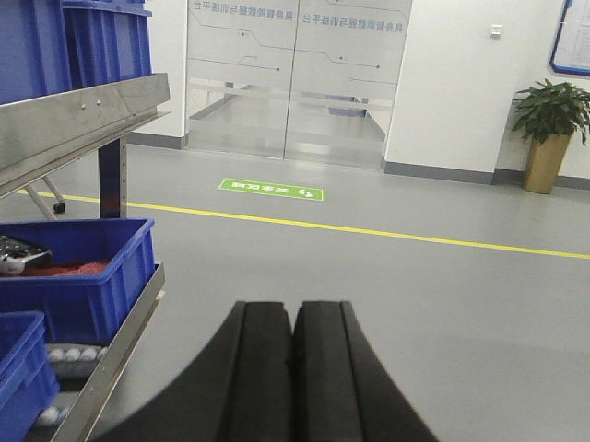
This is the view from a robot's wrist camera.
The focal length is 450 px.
depth of the point at (x=474, y=98)
a) 13.78 m
b) 3.82 m
c) 7.26 m
b)

Find which of the point at (x=513, y=308) and the point at (x=56, y=157) lies farther from the camera.
a) the point at (x=513, y=308)
b) the point at (x=56, y=157)
a)

The point at (x=560, y=54) and the point at (x=322, y=197): distance?
a) 2.52 m
b) 5.54 m
a)

I want to know how far the point at (x=560, y=54) is from the camera.
a) 3.88 m
b) 7.72 m
a)

When you look at this picture and think about how far things are from the camera, which would you say is nearer, the point at (x=454, y=246) or the point at (x=322, y=197)?
a) the point at (x=454, y=246)
b) the point at (x=322, y=197)
a)

Distance of the point at (x=242, y=216) from the lens?
a) 1.58 m
b) 2.72 m
c) 4.68 m
d) 0.92 m
b)

